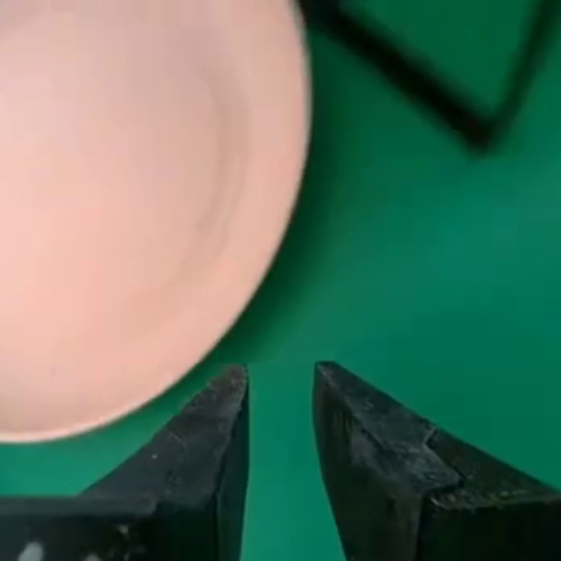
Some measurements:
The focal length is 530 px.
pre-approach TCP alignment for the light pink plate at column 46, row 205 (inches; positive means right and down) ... -3, -1
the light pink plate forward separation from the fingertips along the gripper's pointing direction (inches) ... 4
